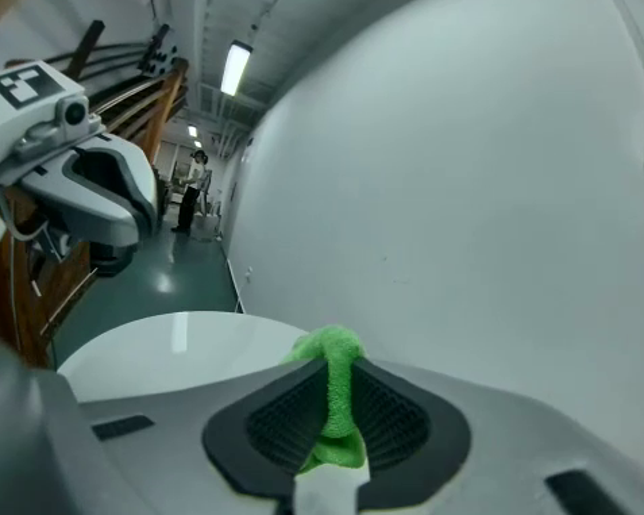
Give me the range from the camera to point [246, 296]. Give it in mm.
1550 mm
For this image, determine the depth of point [191, 376]. Give it in mm.
256 mm
i need the depth for point [336, 253]
Give it in mm.
678 mm
Along the viewing direction, how far away is point [258, 185] in mm?
1818 mm
